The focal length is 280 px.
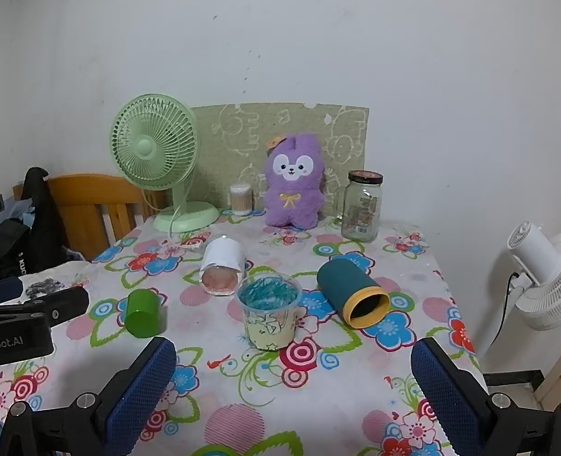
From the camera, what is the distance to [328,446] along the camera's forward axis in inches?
7.86

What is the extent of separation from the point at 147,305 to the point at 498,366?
129.0cm

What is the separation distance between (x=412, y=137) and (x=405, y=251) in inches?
11.36

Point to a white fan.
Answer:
(547, 279)

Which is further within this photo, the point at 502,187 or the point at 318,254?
the point at 502,187

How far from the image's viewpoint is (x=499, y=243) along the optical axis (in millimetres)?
651

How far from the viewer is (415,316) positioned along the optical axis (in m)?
0.37

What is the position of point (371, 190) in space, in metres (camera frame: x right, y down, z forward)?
(0.183, -0.078, 0.548)

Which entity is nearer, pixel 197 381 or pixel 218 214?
pixel 197 381

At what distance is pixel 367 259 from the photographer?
20.48 inches

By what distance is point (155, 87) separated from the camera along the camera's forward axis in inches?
27.09

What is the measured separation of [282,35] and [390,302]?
64.3 cm

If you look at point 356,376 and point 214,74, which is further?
point 214,74

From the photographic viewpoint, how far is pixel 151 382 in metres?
0.08

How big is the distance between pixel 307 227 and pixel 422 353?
557mm

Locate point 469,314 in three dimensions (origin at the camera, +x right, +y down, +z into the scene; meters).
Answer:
(0.631, 0.272, 0.754)

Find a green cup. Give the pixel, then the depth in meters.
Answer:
[142,313], 0.321 meters

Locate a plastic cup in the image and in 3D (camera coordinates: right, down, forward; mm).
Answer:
(270, 313), at (-10, 89, 283)

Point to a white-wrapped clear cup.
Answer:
[222,270]

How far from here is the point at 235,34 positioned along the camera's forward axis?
1.959 ft

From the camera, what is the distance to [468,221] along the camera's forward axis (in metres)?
0.66
